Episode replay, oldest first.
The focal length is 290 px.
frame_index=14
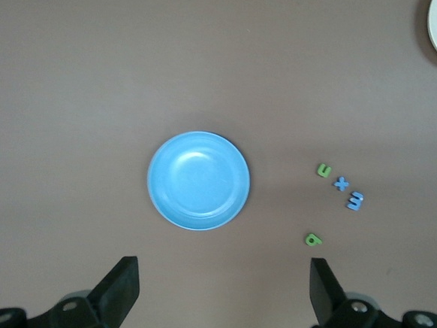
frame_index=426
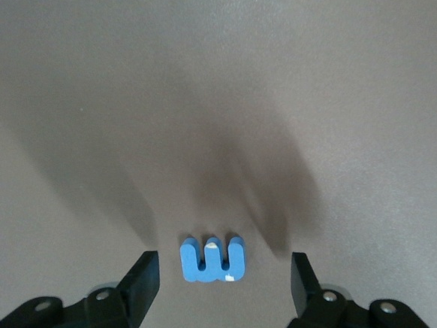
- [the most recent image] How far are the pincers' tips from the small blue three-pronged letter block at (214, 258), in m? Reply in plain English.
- Something like 0.011m.
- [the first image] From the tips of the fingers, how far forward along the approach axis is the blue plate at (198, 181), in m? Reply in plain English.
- 0.433m along the approach axis.
